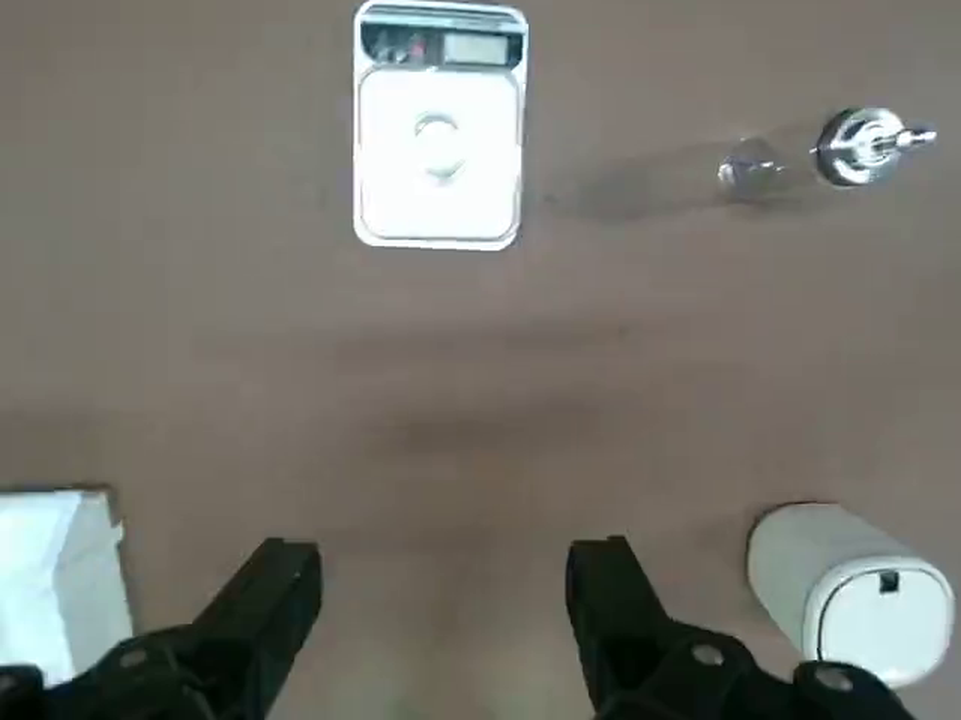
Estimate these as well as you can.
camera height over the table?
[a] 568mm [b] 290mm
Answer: [a]
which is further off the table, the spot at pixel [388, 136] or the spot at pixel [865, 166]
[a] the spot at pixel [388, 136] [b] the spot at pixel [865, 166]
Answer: [b]
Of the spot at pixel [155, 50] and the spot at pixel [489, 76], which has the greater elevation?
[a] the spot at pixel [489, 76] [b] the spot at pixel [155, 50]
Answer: [a]
